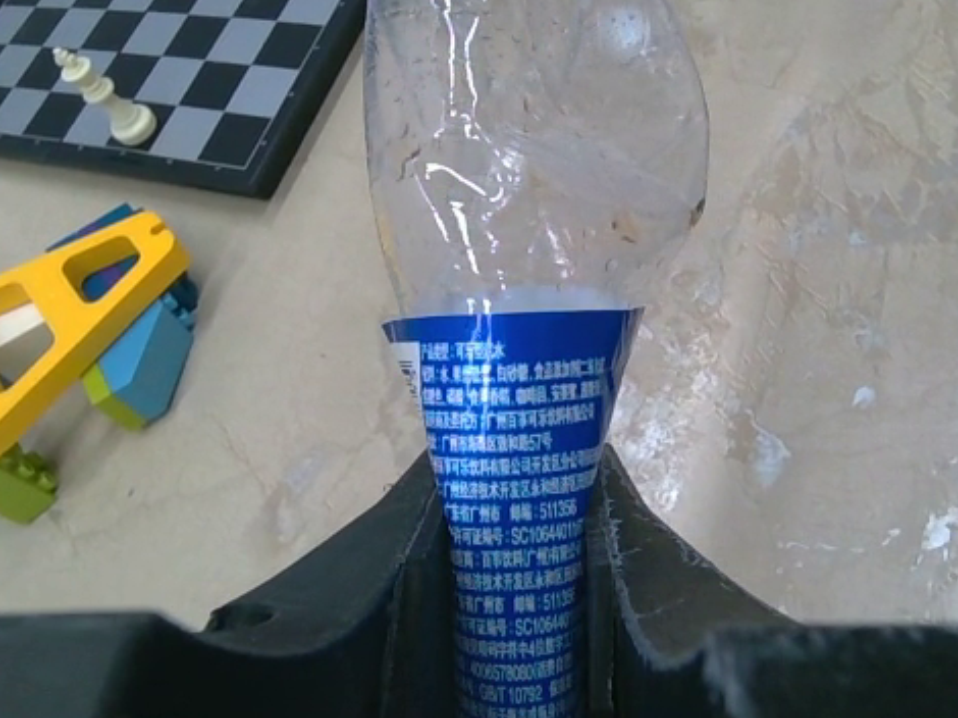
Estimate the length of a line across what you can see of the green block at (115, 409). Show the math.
Physical span: about 3.5 cm
Opposite edges: (86, 374), (133, 430)
Span in pixels = sqrt((133 - 86)^2 + (430 - 374)^2) = 73 px
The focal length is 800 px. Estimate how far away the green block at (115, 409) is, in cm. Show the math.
Distance = focal length * physical span / span in pixels = 800 * 3.5 / 73 = 38.4 cm
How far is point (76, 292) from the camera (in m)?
0.38
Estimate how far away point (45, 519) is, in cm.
38.7
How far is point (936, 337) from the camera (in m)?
0.33
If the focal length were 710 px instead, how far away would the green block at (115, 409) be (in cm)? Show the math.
Distance = focal length * physical span / span in pixels = 710 * 3.5 / 73 = 34.0 cm
